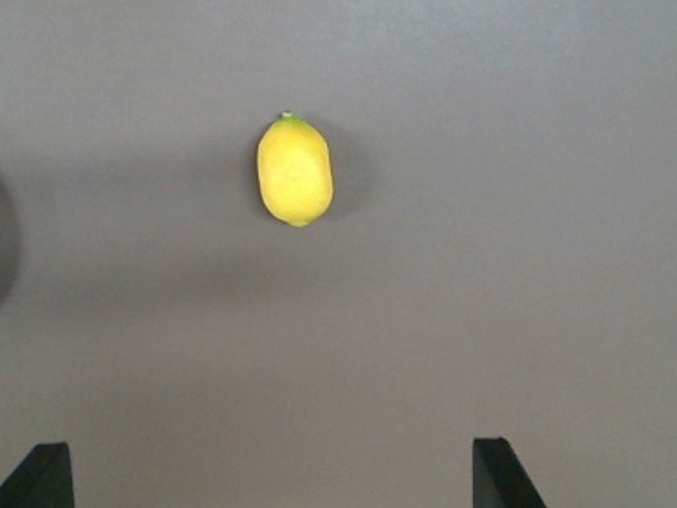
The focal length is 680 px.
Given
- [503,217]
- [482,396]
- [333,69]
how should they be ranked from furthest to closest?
[482,396] > [503,217] > [333,69]

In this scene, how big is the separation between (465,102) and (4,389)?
500mm

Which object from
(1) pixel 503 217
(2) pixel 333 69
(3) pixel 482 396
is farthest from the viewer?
(3) pixel 482 396

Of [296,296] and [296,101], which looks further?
[296,296]

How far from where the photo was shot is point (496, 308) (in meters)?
0.62

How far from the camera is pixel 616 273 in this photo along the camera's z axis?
615 millimetres

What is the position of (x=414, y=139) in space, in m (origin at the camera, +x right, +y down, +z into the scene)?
(0.064, -0.098, 0.579)

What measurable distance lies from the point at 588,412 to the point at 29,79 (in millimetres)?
585

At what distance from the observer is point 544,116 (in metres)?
0.57

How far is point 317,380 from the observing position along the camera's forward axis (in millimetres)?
642

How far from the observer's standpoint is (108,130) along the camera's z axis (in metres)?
0.57

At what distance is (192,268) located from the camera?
0.61 metres

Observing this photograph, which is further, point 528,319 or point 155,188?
point 528,319

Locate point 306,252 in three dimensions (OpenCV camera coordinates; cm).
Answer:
(-2.8, -0.2, 60.7)

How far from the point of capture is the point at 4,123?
571 mm

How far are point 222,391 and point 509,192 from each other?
1.045 feet

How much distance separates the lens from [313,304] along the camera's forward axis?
0.62m

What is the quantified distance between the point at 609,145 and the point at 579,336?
0.577 ft

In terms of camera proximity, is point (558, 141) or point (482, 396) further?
point (482, 396)

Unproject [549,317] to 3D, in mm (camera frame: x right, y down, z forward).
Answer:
(190, 56, 626)

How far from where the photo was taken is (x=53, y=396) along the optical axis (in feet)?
2.12

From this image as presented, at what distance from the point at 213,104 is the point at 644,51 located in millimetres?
363

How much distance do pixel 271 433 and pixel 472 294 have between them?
23.0cm
